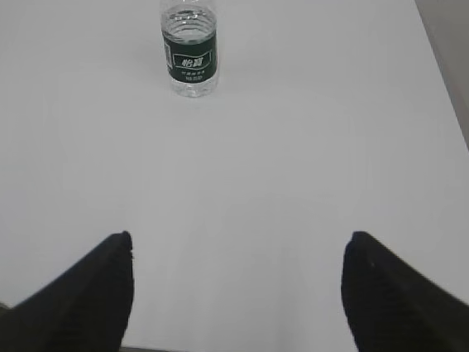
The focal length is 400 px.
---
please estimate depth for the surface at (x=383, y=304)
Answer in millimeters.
92 millimetres
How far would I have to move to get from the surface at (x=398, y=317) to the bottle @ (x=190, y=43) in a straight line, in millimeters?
381 millimetres
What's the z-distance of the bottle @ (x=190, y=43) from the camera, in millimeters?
418 millimetres
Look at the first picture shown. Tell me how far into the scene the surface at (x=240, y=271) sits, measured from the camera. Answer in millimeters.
359 millimetres
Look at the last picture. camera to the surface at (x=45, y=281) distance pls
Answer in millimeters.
346 millimetres
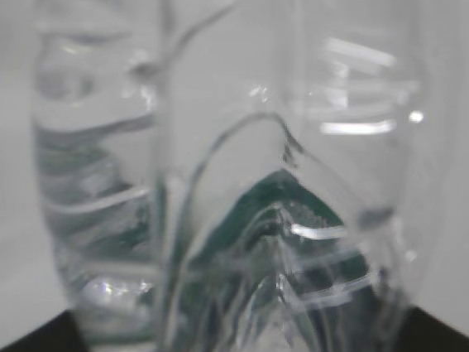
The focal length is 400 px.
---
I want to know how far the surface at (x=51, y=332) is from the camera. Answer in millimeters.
72 millimetres
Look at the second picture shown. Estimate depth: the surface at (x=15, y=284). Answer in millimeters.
234 millimetres
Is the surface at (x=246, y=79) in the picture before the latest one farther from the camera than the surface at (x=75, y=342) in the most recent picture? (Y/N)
Y
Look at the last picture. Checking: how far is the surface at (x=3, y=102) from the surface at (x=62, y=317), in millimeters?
165 millimetres
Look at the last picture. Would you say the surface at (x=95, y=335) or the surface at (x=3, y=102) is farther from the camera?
the surface at (x=3, y=102)
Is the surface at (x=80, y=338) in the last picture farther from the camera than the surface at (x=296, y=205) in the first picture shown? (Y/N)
N
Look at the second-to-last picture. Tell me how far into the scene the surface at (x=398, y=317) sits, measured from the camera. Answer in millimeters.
84 millimetres
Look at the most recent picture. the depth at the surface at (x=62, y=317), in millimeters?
77 millimetres
